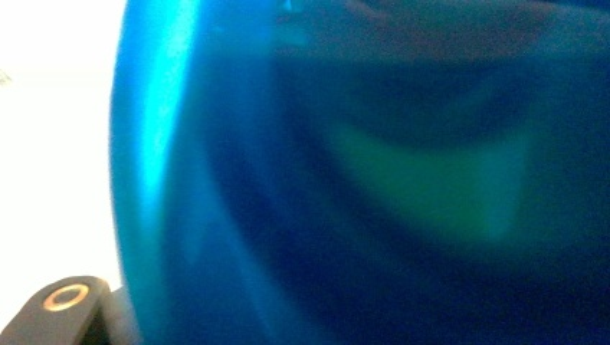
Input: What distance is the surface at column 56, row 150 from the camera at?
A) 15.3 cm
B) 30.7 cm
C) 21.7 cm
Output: C
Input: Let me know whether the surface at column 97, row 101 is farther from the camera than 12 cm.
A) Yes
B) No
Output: A
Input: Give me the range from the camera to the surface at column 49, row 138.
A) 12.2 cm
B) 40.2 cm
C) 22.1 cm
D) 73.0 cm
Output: C
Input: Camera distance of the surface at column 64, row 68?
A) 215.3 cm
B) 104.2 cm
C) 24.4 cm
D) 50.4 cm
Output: C
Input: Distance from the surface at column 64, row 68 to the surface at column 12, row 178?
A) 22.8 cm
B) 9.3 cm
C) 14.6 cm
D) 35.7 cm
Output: B
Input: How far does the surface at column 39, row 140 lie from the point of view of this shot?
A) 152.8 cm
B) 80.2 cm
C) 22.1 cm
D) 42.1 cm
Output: C
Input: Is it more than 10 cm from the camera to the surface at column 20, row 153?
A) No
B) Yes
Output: B
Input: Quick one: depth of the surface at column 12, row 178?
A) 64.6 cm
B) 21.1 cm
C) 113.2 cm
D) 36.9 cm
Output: B
